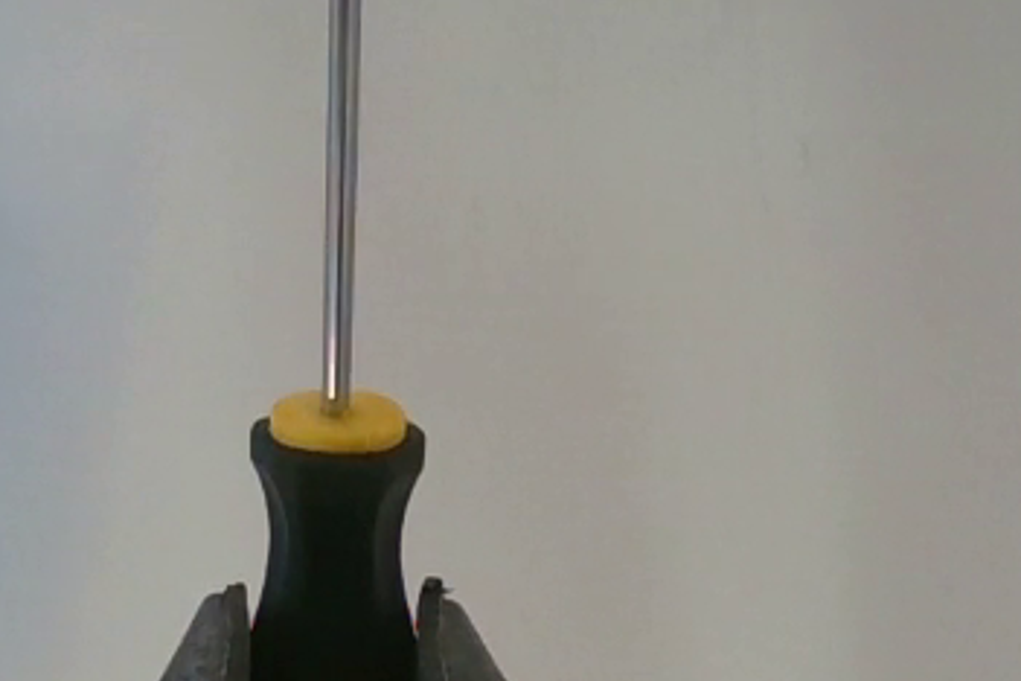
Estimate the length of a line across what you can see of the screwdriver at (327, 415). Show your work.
Actual span ≈ 1.4 cm
Edge pixels: (272, 415), (406, 417)
Span in the image = √((406 − 272)² + (417 − 415)²) = 134 px
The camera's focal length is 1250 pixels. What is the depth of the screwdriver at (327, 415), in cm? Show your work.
Distance = focal length × actual span / span in the image = 1250 × 1.4 / 134 = 13.1 cm
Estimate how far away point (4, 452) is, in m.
0.443
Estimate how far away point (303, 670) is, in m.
0.131
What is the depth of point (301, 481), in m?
0.127
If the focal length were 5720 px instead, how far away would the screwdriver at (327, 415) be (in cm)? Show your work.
Distance = focal length × actual span / span in the image = 5720 × 1.4 / 134 = 59.8 cm
